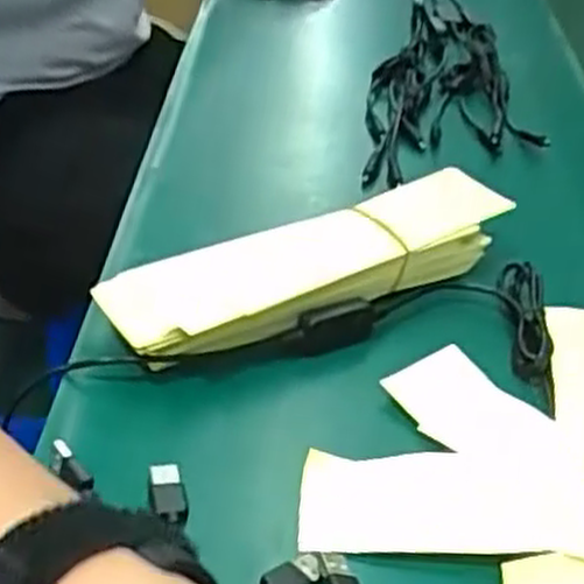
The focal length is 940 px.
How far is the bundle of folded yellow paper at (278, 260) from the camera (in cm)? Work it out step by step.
Endpoints: (115, 329), (515, 204)
True span ~ 23.0 cm
Span in pixels = sqrt((515 - 115)**2 + (329 - 204)**2) = 419 px
Depth = focal length * true span / span in pixels = 940 * 23.0 / 419 = 51.6 cm
